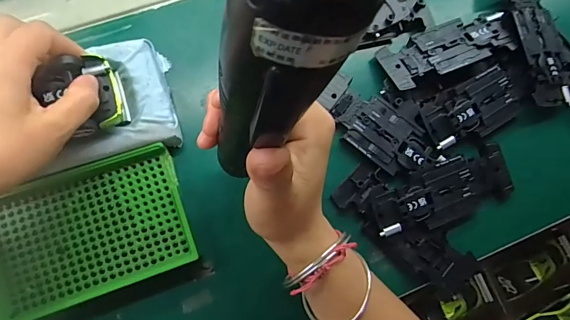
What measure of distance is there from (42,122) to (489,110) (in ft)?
1.10

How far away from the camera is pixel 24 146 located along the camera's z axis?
0.21m

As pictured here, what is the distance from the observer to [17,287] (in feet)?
0.89

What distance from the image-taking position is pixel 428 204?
0.31 m

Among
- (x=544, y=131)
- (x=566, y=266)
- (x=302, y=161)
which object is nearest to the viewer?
(x=302, y=161)

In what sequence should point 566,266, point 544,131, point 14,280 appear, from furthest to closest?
point 566,266
point 544,131
point 14,280

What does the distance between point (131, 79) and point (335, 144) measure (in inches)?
6.66

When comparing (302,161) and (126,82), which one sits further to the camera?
(126,82)

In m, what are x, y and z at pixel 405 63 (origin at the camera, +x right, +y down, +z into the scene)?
(0.103, -0.082, 0.326)

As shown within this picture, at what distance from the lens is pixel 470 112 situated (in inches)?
12.80

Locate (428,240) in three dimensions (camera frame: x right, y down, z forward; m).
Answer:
(0.117, 0.066, 0.314)

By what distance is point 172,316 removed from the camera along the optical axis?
0.29m

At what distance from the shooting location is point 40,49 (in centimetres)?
23.5

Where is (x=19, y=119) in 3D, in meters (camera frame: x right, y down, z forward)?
(-0.145, -0.022, 0.211)

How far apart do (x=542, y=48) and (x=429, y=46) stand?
104mm

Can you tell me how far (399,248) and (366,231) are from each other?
3.0 centimetres

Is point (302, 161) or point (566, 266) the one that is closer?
point (302, 161)

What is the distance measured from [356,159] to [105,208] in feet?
0.66

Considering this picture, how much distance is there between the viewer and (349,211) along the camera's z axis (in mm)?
318

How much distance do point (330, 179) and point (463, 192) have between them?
0.11 m

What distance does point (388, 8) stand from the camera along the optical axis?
33.4 centimetres

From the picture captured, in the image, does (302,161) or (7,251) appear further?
(7,251)

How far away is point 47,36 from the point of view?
0.24 m
